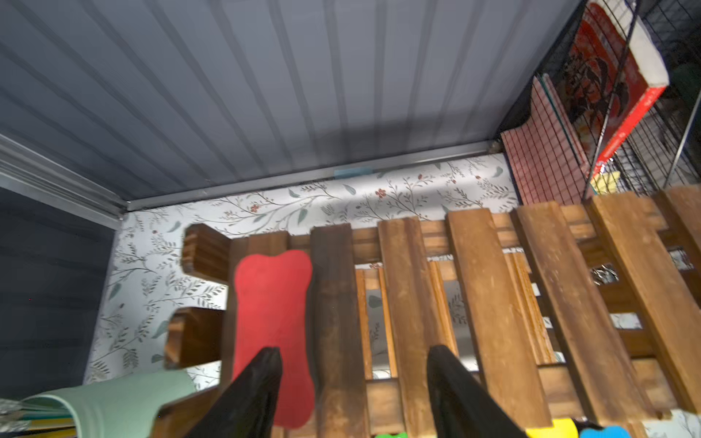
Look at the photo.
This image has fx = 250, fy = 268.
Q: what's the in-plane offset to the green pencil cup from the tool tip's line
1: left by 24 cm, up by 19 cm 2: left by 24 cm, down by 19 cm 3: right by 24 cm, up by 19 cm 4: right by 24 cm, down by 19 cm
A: 2
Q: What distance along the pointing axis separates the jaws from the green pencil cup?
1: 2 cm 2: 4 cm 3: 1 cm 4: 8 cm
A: 4
